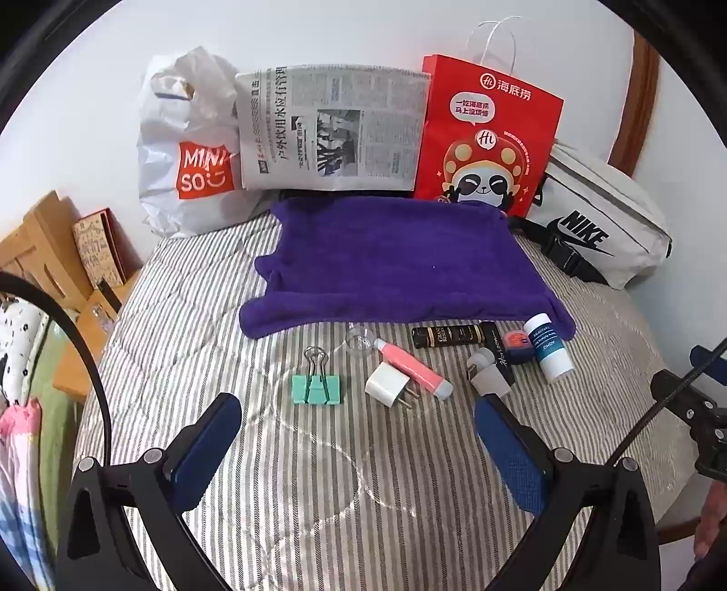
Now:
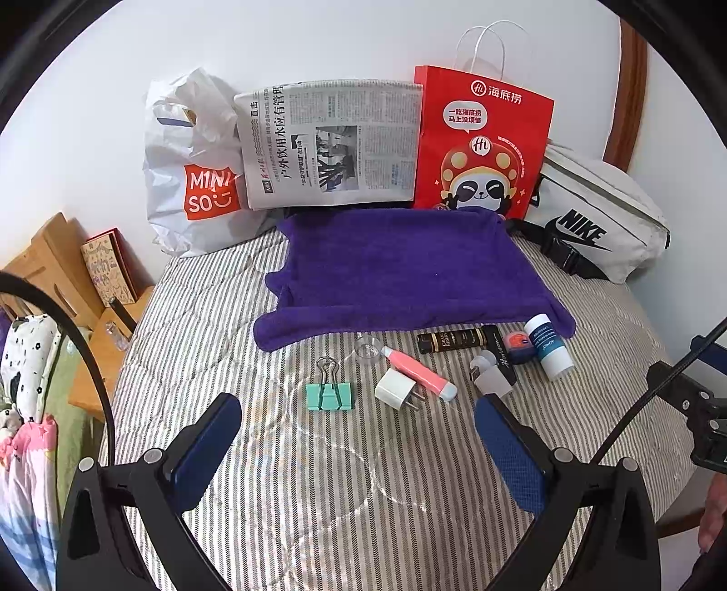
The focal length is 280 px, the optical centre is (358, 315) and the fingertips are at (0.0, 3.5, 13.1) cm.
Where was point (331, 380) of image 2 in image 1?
[319, 371]
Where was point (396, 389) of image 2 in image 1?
[389, 385]
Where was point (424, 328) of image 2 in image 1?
[420, 321]
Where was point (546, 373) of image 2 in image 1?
[545, 374]
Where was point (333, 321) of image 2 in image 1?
[324, 310]
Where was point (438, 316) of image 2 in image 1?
[435, 309]
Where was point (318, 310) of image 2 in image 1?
[309, 297]
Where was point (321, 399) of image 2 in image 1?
[308, 392]
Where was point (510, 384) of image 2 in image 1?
[509, 385]
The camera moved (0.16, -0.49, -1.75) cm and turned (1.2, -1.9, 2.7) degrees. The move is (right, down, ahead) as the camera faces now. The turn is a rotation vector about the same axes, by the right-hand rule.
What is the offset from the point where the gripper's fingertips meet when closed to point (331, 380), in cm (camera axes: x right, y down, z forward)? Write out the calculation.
Match in image 1: (319, 371)
Lens distortion: small
With the camera's turn undone = (319, 371) rotated by (-1.2, 1.9, -2.7) degrees = (331, 378)
Parallax in y = 378 - 380 = -2 px, too small to triangulate
Depth by eye ≈ 27.4 cm
Right of the camera ≈ -2.7 cm
Down from the camera ≈ 6.5 cm
Offset = (right, down, depth) - fingertips = (-2.7, 6.5, 27.4) - (0.0, 3.5, 13.1) = (-2.7, 3.0, 14.3) cm
Is that point where the fingertips would close? no
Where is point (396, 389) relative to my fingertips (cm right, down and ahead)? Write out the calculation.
Match in image 1: (389, 385)
Lens distortion: small
With the camera's turn undone = (389, 385) rotated by (-1.2, 1.9, -2.7) degrees = (402, 390)
Parallax in x = 402 - 396 = 6 px, too small to triangulate
Depth by eye ≈ 24.1 cm
Right of the camera ≈ 3.4 cm
Down from the camera ≈ 6.6 cm
Offset = (right, down, depth) - fingertips = (3.4, 6.6, 24.1) - (0.0, 3.5, 13.1) = (3.4, 3.1, 11.0) cm
Is that point where the fingertips would close? no
